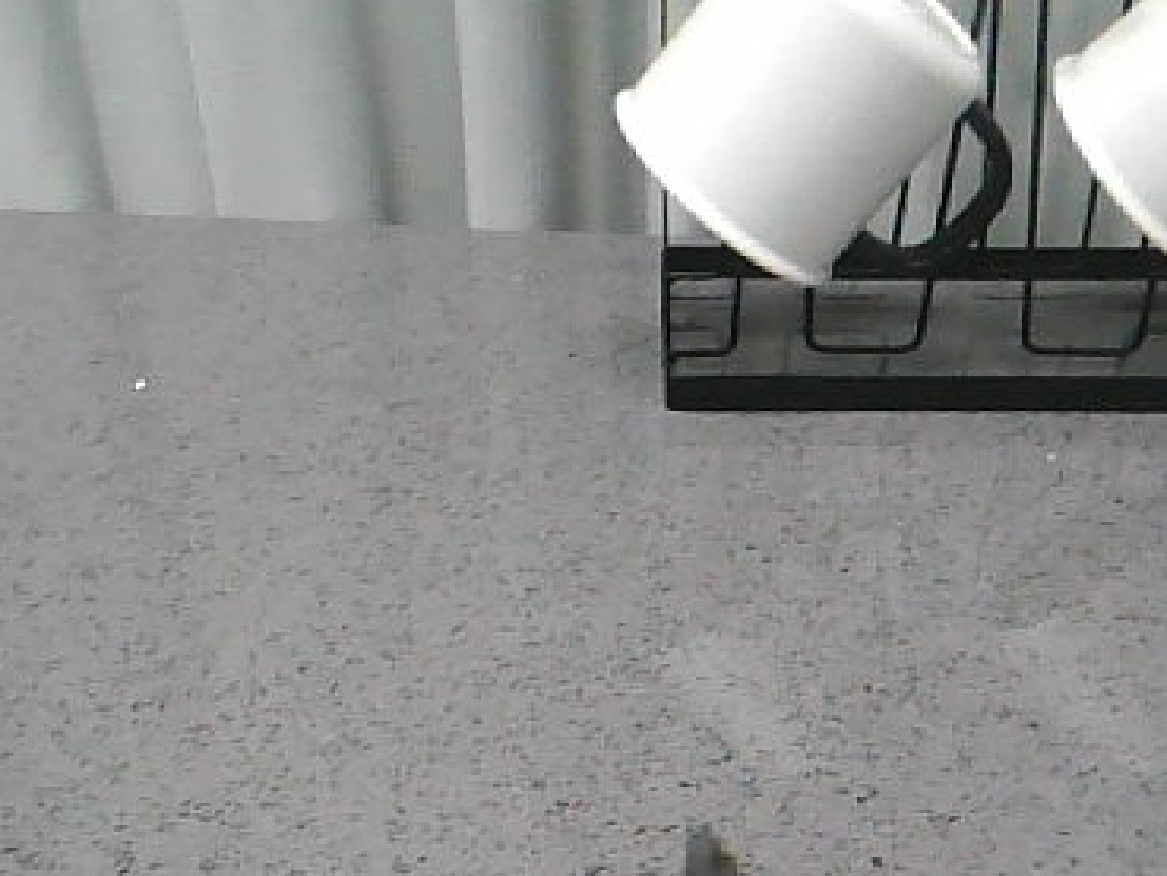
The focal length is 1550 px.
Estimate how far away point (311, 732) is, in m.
0.413
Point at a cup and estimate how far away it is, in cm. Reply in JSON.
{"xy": [814, 74], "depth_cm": 46.5}
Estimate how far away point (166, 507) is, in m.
0.510
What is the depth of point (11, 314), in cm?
63.6
